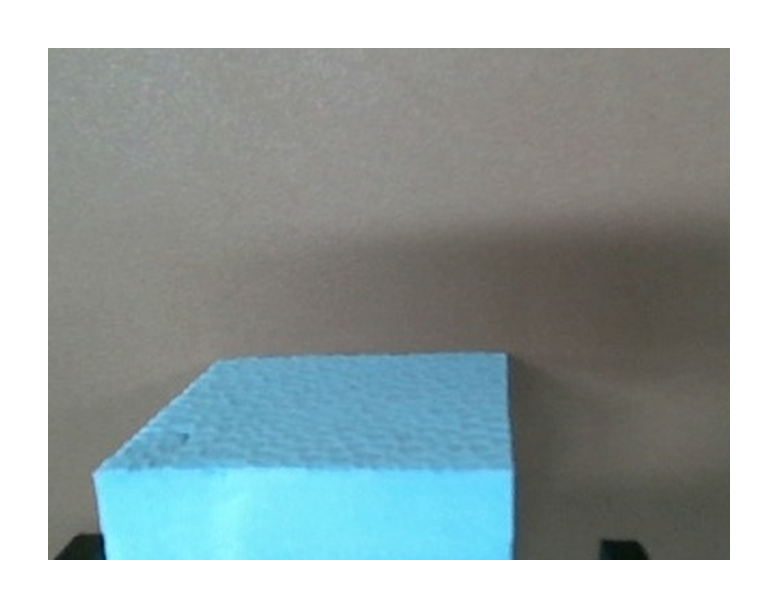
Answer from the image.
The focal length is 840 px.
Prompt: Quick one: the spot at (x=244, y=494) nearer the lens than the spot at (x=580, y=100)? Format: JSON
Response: {"result": true}

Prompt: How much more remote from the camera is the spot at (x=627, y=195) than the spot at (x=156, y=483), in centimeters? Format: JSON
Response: {"result_cm": 4.2}

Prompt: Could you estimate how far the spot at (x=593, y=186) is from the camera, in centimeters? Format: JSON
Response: {"result_cm": 15.9}

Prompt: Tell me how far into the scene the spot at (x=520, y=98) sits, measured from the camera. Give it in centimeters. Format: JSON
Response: {"result_cm": 15.7}

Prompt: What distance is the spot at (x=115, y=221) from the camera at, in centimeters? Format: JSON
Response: {"result_cm": 16.9}

